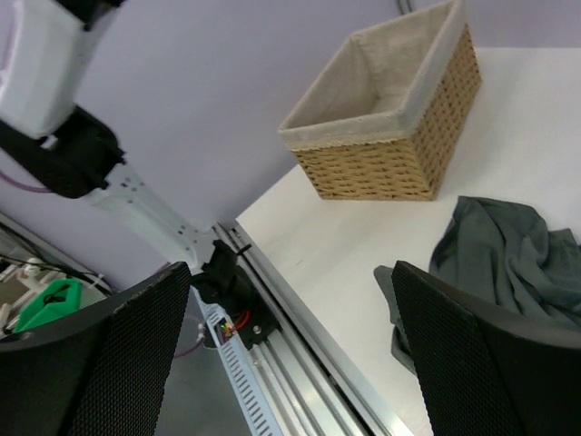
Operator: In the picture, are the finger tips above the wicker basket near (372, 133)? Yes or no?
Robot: No.
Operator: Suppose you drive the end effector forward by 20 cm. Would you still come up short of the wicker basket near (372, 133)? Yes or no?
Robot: Yes.
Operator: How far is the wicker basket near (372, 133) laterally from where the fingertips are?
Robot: 12.4 cm right.
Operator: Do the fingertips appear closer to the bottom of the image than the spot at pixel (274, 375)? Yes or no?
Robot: No.
